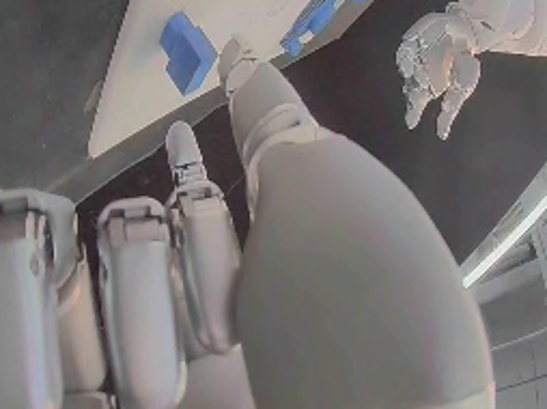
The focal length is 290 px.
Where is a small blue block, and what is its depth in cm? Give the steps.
Position in the image: (188, 50)
Edge pixels: (166, 71), (204, 33)
Apparent span = √((204 - 166)² + (71 - 33)²) = 54 px
True span ≈ 2.3 cm
Distance from the camera = focal length · true span / apparent span = 290 · 2.3 / 54 = 12.4 cm
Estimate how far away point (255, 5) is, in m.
0.187
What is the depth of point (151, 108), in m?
0.196
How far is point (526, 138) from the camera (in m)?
1.078
